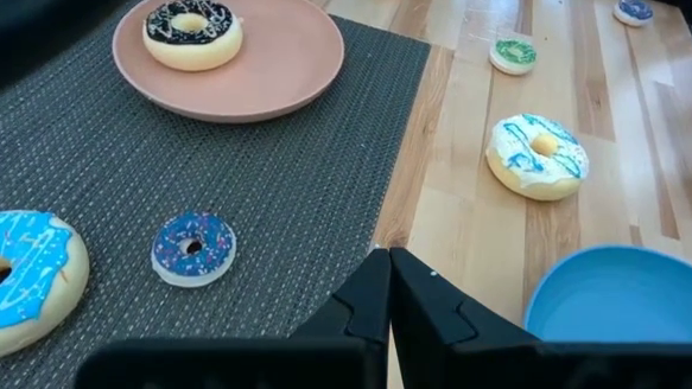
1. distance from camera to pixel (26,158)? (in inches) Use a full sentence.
From where the picture was taken, pixel (26,158) is about 10.9 inches away.
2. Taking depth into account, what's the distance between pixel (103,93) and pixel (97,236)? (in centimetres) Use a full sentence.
The distance of pixel (103,93) from pixel (97,236) is about 13.9 centimetres.
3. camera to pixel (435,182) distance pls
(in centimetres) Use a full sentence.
Looking through the camera, pixel (435,182) is about 31.1 centimetres away.
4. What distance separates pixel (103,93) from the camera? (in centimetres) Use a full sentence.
In camera coordinates, pixel (103,93) has a depth of 32.2 centimetres.
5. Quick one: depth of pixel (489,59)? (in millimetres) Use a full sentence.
Measured from the camera, pixel (489,59) is 423 millimetres away.
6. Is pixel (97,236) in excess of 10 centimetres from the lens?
yes
